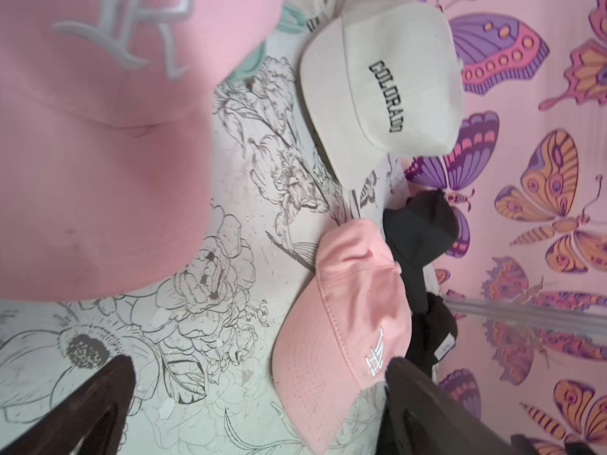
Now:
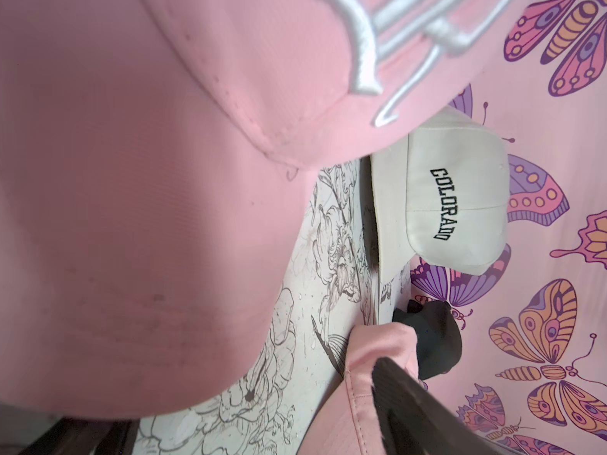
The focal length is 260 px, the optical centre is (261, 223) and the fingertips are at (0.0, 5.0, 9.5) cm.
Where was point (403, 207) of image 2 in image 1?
[352, 112]
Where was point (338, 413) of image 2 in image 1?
[310, 299]
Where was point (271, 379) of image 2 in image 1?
[233, 282]
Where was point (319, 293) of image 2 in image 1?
[270, 212]
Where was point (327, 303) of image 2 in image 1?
[283, 219]
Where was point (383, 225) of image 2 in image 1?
[328, 138]
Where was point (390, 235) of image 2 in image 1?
[340, 145]
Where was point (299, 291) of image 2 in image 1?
[245, 215]
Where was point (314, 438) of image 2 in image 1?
[292, 320]
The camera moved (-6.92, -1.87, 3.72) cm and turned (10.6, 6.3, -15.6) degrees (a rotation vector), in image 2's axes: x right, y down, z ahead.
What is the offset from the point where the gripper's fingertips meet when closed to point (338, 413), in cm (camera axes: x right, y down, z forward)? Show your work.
Same point in image 1: (310, 299)
Lens distortion: small
With the camera's turn undone = (310, 299) rotated by (-10.6, -6.3, 15.6) degrees = (253, 361)
Disparity in x = 253 − 338 = -85 px
Pixels from centre = 253 − 261 = -8 px
Depth = (focal length × move right − pixels from centre × move ahead) ÷ disparity = (260 × (-6.92) − (-8) × 3.72) ÷ (-85) = (-1799.2 − (-29.76)) ÷ (-85) = -1769.44 ÷ (-85) = 20.8 cm
Right of the camera ≈ 6.2 cm
Down from the camera ≈ 14.2 cm
From the fingertips = (right, down, depth) − fingertips = (6.2, 14.2, 20.8) − (0.0, 5.0, 9.5) = (6.2, 9.2, 11.3) cm
Between the fingers? no
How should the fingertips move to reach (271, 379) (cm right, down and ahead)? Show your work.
Same point in image 1: (233, 282)
Lens distortion: small
With the camera's turn undone = (233, 282) rotated by (-10.6, -6.3, 15.6) degrees = (178, 322)
Disparity in x = 178 − 271 = -93 px
Pixels from centre = 178 − 261 = -83 px
Depth = (focal length × move right − pixels from centre × move ahead) ÷ disparity = (260 × (-6.92) − (-83) × 3.72) ÷ (-93) = (-1799.2 − (-308.76)) ÷ (-93) = -1490.44 ÷ (-93) = 16.0 cm
Right of the camera ≈ 0.6 cm
Down from the camera ≈ 9.0 cm
From the fingertips = (right, down, depth) − fingertips = (0.6, 9.0, 16.0) − (0.0, 5.0, 9.5) = (0.6, 4.0, 6.5) cm
Between the fingers? no
